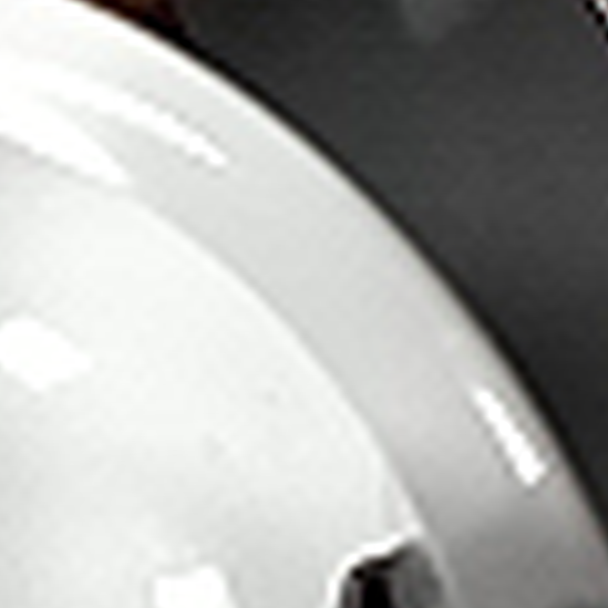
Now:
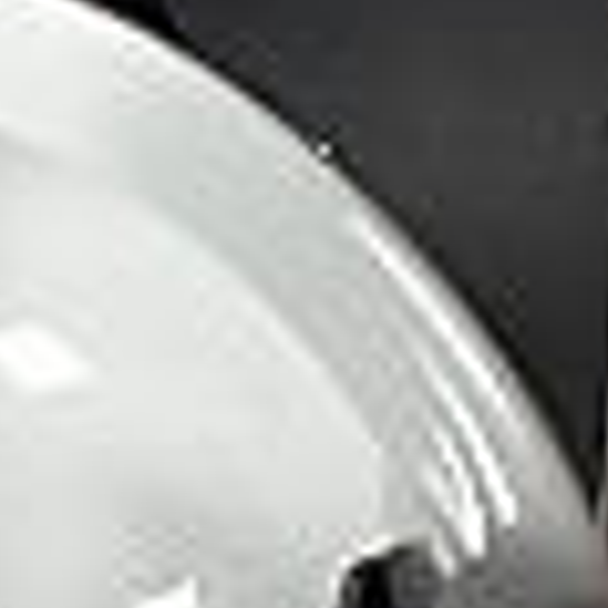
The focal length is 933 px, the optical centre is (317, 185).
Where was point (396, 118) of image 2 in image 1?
[438, 207]
